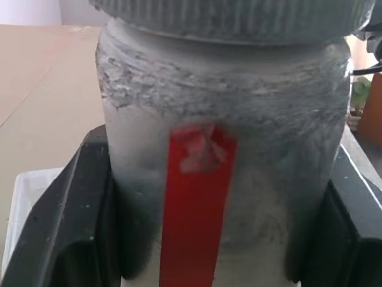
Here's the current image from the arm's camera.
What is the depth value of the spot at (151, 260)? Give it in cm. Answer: 7.3 cm
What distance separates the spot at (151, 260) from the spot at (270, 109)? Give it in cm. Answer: 3.6 cm
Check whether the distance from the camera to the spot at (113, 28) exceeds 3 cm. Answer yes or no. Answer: yes
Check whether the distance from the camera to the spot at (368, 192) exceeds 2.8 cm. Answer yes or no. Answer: yes
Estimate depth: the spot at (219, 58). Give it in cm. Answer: 5.4 cm
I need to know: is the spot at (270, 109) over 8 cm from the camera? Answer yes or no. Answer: no
